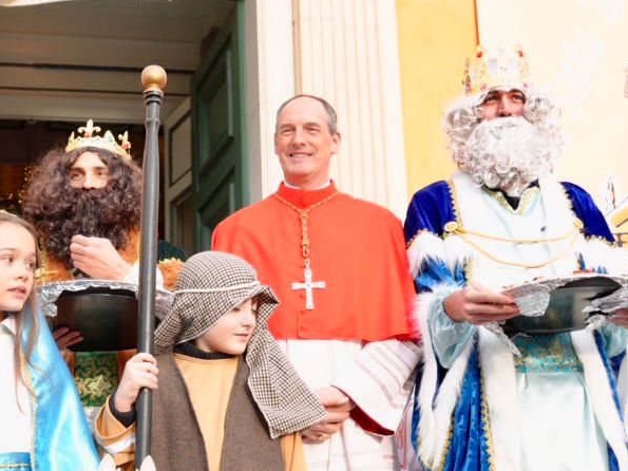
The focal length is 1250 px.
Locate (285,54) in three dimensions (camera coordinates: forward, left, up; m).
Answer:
(7.43, 0.17, 1.05)

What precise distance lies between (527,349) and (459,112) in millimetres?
920

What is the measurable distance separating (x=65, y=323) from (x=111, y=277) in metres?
0.41

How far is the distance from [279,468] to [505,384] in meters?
0.82

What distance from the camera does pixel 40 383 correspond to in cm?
342

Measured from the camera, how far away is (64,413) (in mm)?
3389

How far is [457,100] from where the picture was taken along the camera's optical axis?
4554 mm

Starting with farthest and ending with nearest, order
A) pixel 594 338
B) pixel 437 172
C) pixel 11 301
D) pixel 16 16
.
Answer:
1. pixel 16 16
2. pixel 437 172
3. pixel 594 338
4. pixel 11 301

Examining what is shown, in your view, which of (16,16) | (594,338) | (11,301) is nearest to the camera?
(11,301)

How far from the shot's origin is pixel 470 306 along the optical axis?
12.5 feet

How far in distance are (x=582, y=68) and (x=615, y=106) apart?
1.07 feet

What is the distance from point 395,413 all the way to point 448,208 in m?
0.77

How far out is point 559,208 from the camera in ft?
14.4

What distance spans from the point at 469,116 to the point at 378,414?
117 cm

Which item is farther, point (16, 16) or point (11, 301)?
point (16, 16)

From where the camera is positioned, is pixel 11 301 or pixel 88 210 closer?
pixel 11 301

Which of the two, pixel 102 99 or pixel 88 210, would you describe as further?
pixel 102 99

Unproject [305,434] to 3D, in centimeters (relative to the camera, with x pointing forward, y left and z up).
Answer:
(388, 3, -62)

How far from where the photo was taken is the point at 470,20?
805cm

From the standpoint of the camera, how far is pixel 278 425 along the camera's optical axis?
12.0 feet

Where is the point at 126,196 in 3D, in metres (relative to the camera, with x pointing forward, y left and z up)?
(4.44, 0.67, 0.14)

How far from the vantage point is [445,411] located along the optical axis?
401 cm

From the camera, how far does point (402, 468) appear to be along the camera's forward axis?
14.3 ft
